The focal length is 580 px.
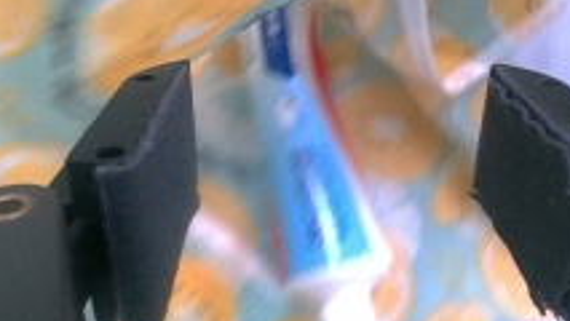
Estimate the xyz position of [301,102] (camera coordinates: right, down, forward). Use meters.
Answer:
(0.006, -0.020, 0.204)

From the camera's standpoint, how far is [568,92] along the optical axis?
10.1 centimetres

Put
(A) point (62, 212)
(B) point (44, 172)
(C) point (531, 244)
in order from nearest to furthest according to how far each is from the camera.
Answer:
(A) point (62, 212) < (C) point (531, 244) < (B) point (44, 172)

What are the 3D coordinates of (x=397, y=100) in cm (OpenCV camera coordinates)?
(4.5, -2.4, 23.2)

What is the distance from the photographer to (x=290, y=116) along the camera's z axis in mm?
203

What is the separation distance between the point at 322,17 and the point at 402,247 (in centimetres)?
9.4

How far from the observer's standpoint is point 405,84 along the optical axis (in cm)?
23.3

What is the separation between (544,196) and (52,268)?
74mm

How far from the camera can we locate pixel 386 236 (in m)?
0.22

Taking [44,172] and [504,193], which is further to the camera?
[44,172]

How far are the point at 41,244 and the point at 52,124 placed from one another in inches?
5.30

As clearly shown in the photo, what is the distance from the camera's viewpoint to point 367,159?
22.5cm

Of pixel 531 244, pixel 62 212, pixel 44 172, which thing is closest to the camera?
pixel 62 212

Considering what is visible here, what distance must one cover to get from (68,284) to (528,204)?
0.07m

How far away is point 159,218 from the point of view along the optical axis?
89mm

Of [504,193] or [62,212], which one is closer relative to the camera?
[62,212]

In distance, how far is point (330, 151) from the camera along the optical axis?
0.20 metres

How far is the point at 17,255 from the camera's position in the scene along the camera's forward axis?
6.6cm

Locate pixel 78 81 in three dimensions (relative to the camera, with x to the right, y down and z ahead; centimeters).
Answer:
(-6.9, -2.7, 19.7)

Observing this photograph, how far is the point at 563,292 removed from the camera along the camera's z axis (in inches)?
3.49

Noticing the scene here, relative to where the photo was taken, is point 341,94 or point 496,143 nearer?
point 496,143

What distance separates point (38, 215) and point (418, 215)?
0.565 ft
